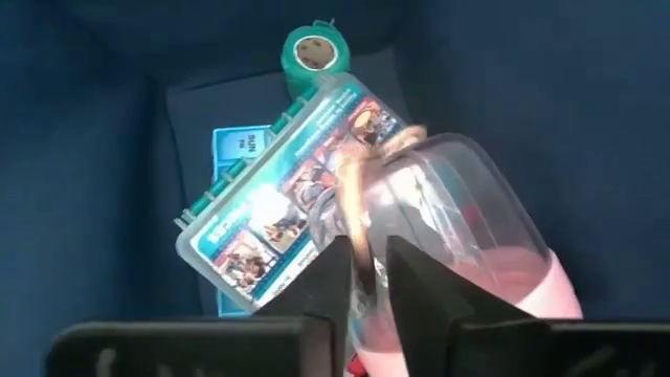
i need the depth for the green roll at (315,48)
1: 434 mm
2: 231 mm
2

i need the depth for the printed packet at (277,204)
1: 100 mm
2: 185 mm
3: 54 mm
2

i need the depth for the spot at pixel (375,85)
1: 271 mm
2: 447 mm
1

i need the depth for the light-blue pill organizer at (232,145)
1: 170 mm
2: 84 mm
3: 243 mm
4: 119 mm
3

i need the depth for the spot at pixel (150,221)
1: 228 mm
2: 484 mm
1

